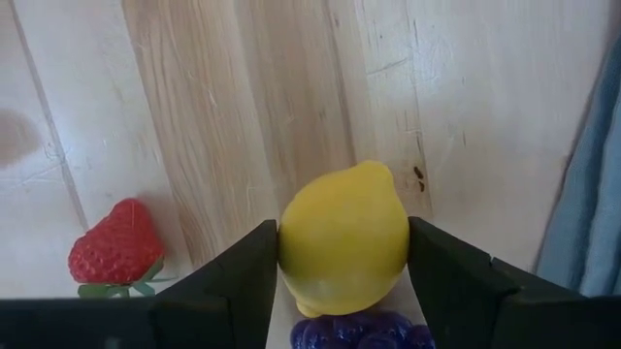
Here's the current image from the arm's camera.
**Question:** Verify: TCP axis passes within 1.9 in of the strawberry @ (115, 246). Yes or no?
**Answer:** no

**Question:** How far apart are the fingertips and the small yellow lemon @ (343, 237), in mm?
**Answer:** 19 mm

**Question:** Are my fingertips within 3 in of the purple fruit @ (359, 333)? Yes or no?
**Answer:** yes

